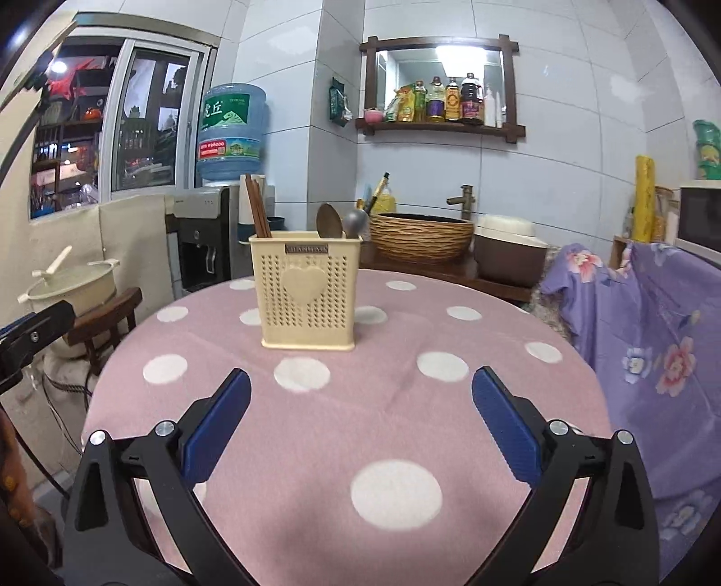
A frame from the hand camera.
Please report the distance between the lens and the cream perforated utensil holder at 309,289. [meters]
It's roughly 0.348 m from the lens.
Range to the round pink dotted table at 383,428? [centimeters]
That's 24.6 cm.
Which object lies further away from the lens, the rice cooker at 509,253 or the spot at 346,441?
Looks like the rice cooker at 509,253.
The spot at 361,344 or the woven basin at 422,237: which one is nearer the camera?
I'd say the spot at 361,344.
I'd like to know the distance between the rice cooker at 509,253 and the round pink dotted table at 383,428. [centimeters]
Close to 61.5 cm.
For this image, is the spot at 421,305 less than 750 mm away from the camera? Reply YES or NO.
YES
